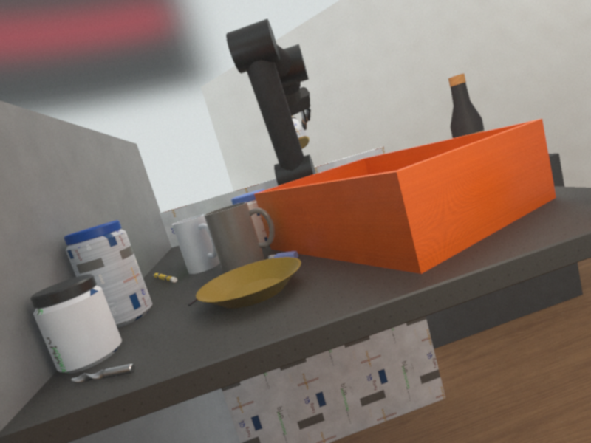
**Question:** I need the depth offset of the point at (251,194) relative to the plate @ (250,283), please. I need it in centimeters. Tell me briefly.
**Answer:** by 21.6 cm

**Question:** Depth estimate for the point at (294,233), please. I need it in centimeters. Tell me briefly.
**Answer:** It's 66.1 cm away.

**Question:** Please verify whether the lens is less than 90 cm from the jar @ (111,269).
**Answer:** Yes.

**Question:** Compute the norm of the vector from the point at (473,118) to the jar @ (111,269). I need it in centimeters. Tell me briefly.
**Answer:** I'd say 69.3 cm.

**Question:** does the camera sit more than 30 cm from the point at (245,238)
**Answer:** Yes.

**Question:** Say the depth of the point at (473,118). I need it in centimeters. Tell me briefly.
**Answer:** The camera is 72.3 cm from the point at (473,118).

